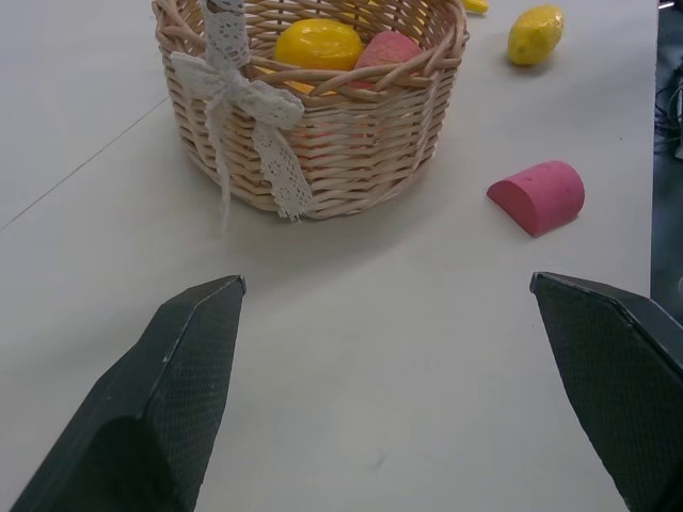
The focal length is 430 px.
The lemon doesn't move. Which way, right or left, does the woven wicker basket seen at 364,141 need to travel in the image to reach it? right
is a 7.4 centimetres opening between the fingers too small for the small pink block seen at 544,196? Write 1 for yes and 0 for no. 0
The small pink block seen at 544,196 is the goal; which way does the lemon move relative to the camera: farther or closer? closer
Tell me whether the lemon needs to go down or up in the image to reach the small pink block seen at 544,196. down
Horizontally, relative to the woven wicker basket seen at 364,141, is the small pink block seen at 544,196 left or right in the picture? right
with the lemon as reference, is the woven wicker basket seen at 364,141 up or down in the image down
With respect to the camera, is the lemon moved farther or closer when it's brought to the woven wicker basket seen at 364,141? closer
